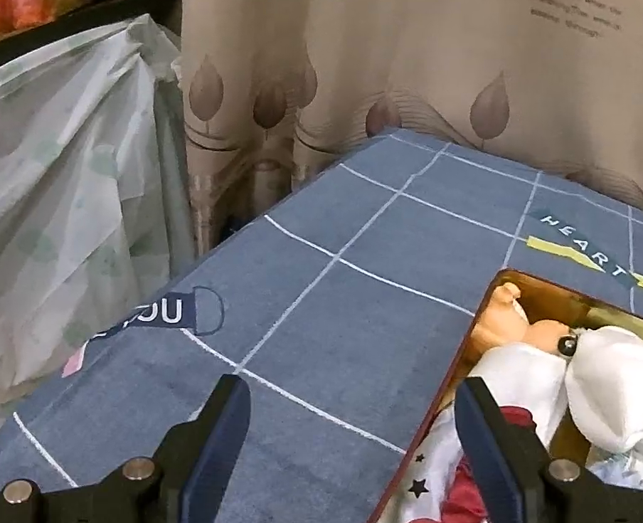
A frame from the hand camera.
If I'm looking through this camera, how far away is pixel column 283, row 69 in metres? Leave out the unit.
0.625
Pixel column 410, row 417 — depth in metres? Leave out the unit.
0.239
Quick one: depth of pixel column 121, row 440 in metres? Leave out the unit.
0.216
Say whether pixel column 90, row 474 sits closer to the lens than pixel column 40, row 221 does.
Yes.
